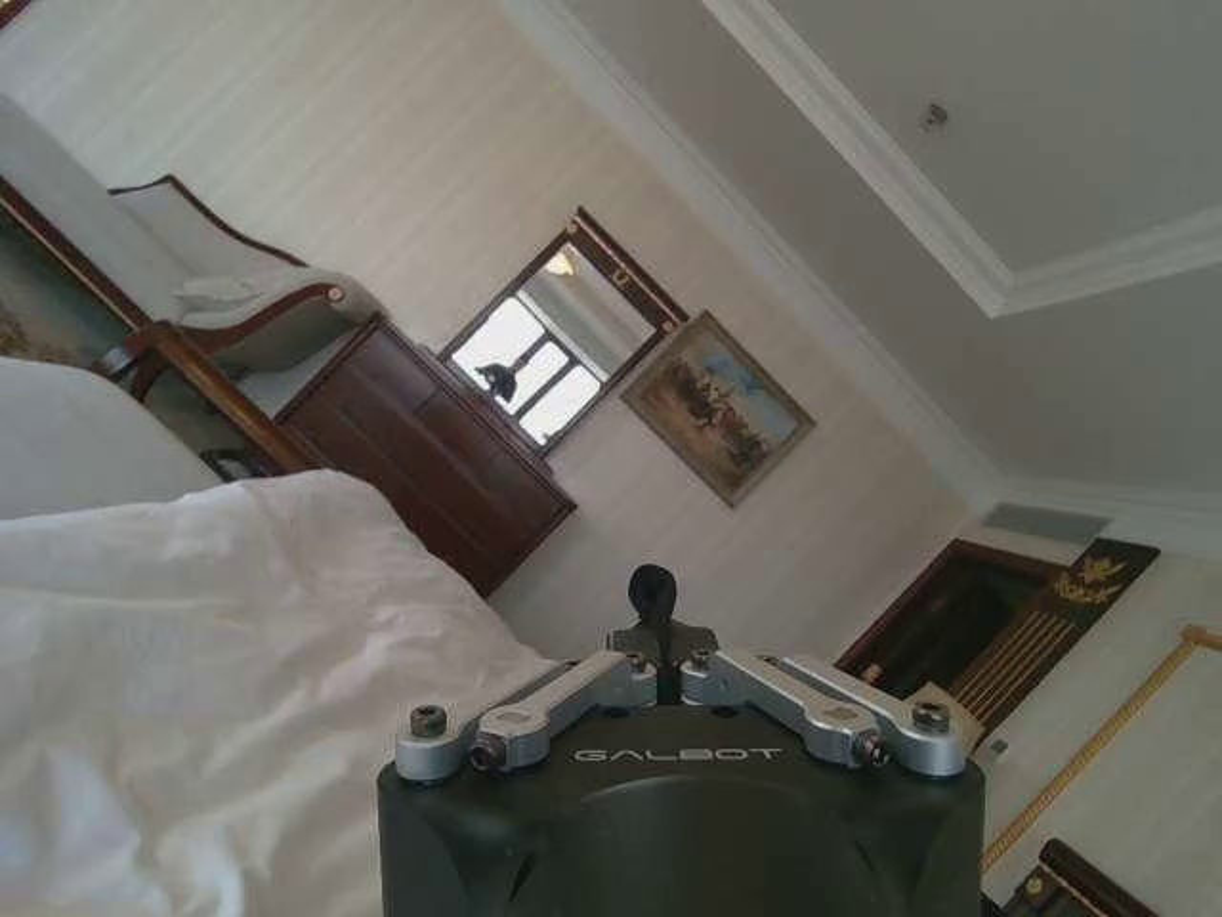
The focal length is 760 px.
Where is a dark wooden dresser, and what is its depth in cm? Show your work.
Position in the image: (384, 415)
Opposite edges: (326, 367), (539, 541)
Span in pixels = sqrt((539 - 326)**2 + (541 - 367)**2) = 275 px
True span ~ 111.9 cm
Depth = focal length * true span / span in pixels = 760 * 111.9 / 275 = 309.3 cm
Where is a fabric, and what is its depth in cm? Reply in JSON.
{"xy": [218, 654], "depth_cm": 70.0}
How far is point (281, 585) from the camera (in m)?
0.918
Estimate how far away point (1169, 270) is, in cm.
203.9
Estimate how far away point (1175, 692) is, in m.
2.226
